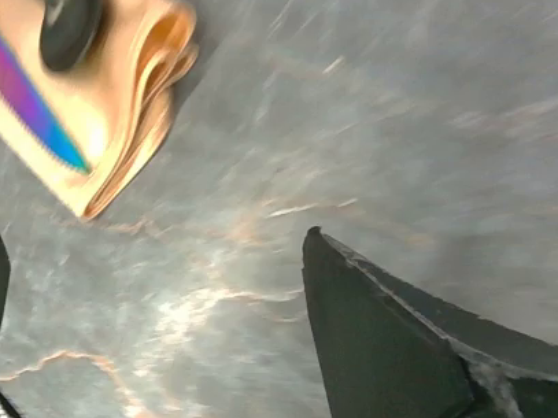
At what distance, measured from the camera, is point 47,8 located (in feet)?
0.855

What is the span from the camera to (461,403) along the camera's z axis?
80 millimetres

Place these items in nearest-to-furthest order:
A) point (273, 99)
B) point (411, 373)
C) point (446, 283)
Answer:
point (411, 373)
point (446, 283)
point (273, 99)

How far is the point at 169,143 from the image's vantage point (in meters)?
0.261

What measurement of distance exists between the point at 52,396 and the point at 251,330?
0.332 ft

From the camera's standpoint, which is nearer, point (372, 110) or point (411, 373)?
point (411, 373)

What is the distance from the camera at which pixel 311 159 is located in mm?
246

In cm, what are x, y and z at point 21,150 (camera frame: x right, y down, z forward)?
(-12.5, -2.9, 27.1)

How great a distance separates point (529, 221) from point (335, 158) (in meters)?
0.070

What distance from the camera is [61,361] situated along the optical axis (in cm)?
26.4

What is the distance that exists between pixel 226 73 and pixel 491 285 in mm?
132

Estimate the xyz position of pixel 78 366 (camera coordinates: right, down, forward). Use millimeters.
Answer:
(-91, 72, 262)

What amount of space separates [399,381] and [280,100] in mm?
169

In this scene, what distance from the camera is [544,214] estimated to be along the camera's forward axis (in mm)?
226

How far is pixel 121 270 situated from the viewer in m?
0.261

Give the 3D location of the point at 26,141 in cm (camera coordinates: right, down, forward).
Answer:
(-12.2, -3.2, 27.0)

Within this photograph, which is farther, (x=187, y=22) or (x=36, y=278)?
(x=36, y=278)

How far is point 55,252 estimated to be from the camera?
27.0cm

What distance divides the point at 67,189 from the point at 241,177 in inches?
3.30

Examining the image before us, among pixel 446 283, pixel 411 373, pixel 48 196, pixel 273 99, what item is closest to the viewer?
pixel 411 373

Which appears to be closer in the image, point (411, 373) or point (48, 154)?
point (411, 373)

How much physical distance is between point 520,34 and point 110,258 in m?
0.186

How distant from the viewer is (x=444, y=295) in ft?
0.756
